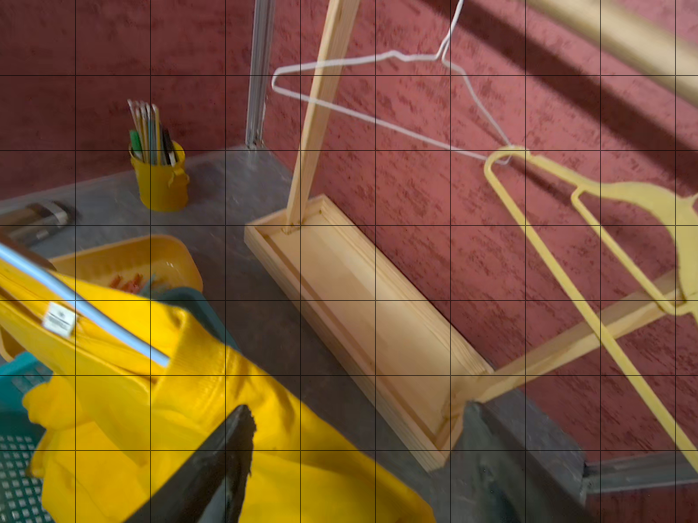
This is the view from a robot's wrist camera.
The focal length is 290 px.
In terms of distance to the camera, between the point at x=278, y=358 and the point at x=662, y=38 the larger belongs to the point at x=278, y=358.
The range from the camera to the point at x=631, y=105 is 0.38 metres.
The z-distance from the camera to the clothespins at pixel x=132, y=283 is 0.54 metres.
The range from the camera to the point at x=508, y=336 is 0.64 metres.
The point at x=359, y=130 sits 0.68 metres from the camera.
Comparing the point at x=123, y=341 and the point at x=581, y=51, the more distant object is the point at x=581, y=51.
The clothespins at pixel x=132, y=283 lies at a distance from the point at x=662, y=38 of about 0.75 metres.
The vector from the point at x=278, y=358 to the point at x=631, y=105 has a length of 0.65 metres.
